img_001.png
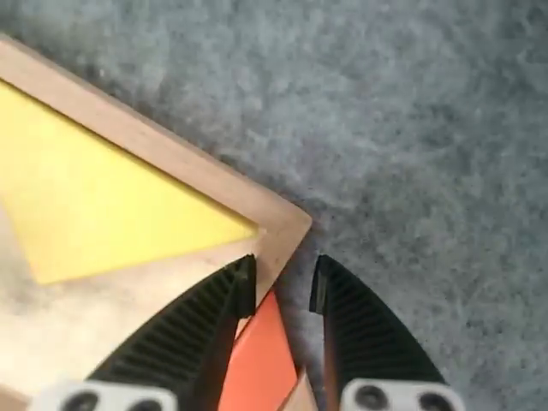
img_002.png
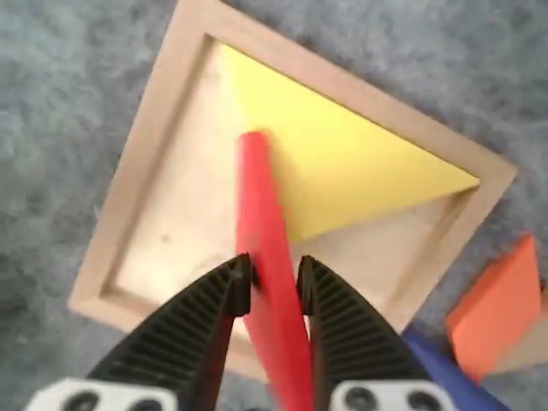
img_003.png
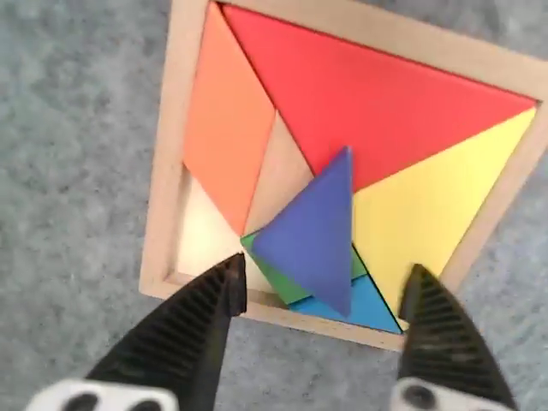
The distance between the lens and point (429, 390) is 74 mm.
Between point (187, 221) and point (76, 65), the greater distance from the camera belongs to point (187, 221).
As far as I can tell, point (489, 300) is 187 mm from the camera.
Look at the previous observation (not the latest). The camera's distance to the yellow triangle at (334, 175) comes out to 138 mm.
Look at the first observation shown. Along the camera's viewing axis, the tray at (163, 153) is 116 mm out.
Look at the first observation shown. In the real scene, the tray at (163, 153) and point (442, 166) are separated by 87 mm, point to point.
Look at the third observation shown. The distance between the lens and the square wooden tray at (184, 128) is 132 mm.
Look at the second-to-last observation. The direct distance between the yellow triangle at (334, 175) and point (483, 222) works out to 64 mm.
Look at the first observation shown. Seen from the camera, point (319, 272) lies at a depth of 116 mm.
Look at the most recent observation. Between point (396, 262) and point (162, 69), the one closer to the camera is point (162, 69).
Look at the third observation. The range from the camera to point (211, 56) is 122 mm.
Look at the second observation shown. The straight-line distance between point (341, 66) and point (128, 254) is 107 mm.
